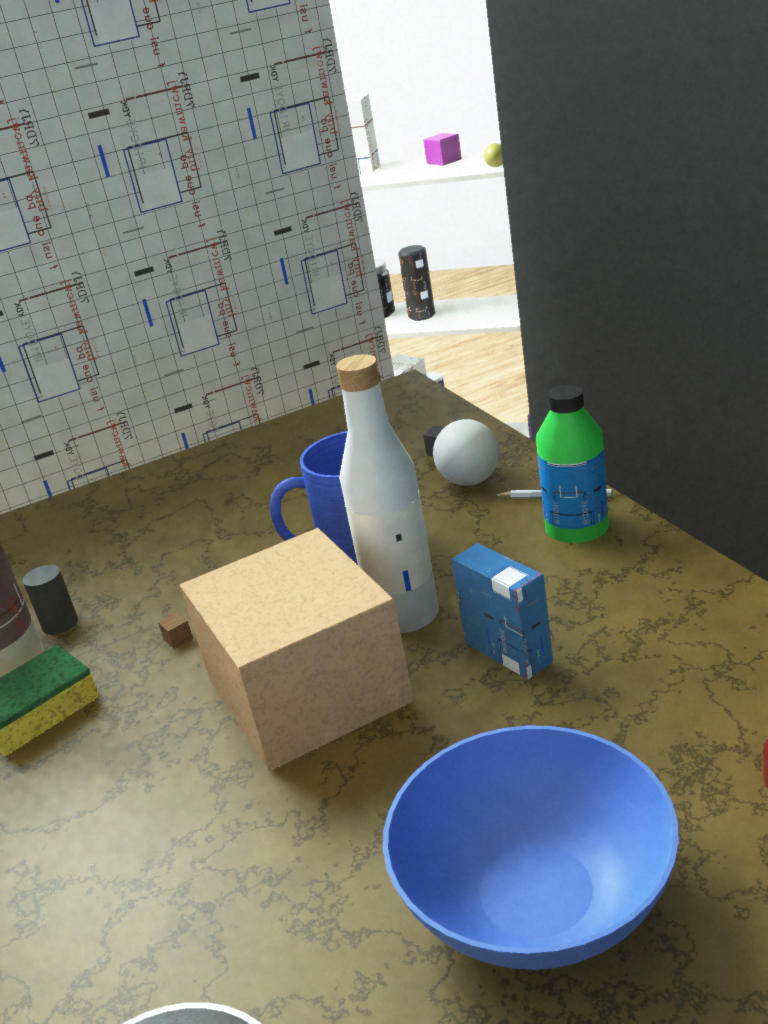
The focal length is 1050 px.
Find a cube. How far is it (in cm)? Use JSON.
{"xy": [175, 630], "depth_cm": 90.5}
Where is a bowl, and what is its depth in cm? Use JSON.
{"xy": [531, 845], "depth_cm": 65.7}
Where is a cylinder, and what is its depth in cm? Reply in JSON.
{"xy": [50, 599], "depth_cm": 94.4}
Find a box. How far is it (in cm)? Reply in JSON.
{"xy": [503, 609], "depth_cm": 78.2}
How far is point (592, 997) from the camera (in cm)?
56.7
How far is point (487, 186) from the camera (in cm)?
388.1
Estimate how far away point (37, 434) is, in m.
1.28
